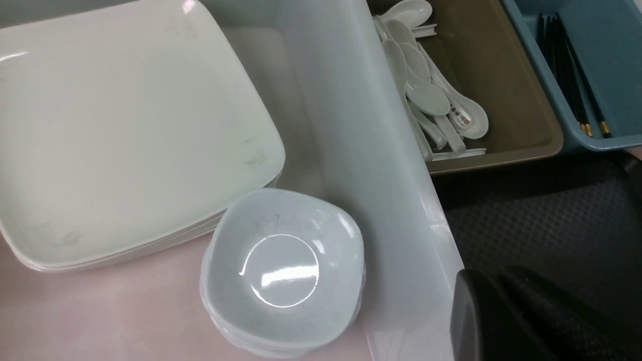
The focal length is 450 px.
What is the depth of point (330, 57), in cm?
45.0
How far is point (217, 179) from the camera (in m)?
0.42
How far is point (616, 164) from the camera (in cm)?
63.9
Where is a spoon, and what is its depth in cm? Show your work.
Location: (411, 16)
Opposite edges: (383, 14), (431, 14)
Size in pixels = 431 - 383 = 48 px
True size ≈ 6.8 cm
Depth = focal length × true size / size in pixels = 450 × 6.8 / 48 = 63.8 cm
